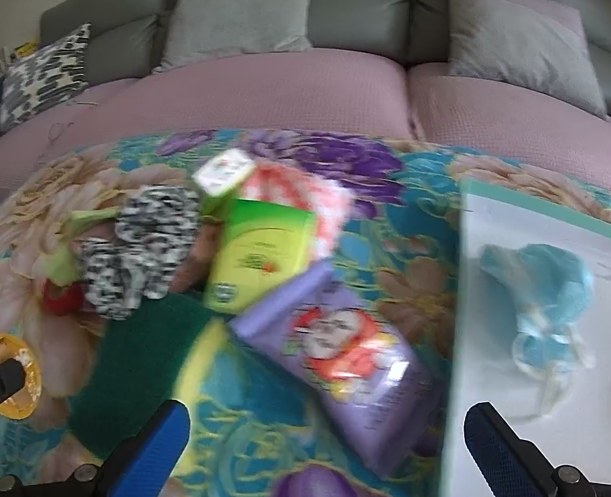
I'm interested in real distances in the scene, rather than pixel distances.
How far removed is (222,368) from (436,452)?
4.75 inches

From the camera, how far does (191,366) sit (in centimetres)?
14.6

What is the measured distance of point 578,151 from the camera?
35.6cm

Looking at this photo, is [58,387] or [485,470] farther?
[58,387]

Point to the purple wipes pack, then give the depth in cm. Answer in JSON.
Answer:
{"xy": [346, 356], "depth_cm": 13.9}

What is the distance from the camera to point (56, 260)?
0.173 meters

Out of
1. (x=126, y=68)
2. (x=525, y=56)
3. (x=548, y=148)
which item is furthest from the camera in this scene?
(x=126, y=68)

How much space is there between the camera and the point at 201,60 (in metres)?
0.673

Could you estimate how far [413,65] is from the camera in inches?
30.05

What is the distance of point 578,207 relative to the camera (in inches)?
10.01

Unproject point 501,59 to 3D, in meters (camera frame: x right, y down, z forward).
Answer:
(0.388, -0.416, 0.519)

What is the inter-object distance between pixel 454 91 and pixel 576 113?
0.282 meters

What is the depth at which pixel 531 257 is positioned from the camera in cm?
16.2

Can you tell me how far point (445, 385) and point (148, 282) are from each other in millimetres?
163

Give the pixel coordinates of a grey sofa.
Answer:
[362,6]

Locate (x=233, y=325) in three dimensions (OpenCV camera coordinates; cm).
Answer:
(-3.2, 3.3, 14.2)

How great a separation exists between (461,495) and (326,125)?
0.390 metres

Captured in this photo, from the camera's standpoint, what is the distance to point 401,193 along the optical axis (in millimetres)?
264

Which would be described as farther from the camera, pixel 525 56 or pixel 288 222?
pixel 525 56
